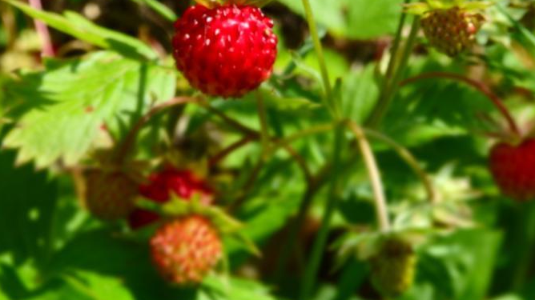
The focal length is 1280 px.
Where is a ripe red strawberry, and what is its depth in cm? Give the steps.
Pixel: (225, 48)
Edges: (173, 41), (275, 55)
Size in pixels = sqrt((275 - 173)^2 + (55 - 41)^2) = 103 px
True size: about 1.2 cm
Depth = focal length * true size / size in pixels = 1280 * 1.2 / 103 = 14.9 cm
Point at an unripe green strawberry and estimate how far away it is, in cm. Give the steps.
Pixel: (185, 250)
Edges: (162, 277), (211, 222)
Size in pixels = sqrt((211 - 162)^2 + (277 - 222)^2) = 74 px
True size: about 1.0 cm
Depth = focal length * true size / size in pixels = 1280 * 1.0 / 74 = 17.3 cm
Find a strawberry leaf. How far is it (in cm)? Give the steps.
Pixel: (82, 105)
Edges: (5, 138), (172, 70)
Size in pixels = sqrt((172 - 5)^2 + (138 - 70)^2) = 180 px
True size: about 2.6 cm
Depth = focal length * true size / size in pixels = 1280 * 2.6 / 180 = 18.5 cm
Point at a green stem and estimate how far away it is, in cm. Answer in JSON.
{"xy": [323, 220], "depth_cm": 19.5}
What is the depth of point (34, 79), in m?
0.183
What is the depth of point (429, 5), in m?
0.165
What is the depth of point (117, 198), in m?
0.185
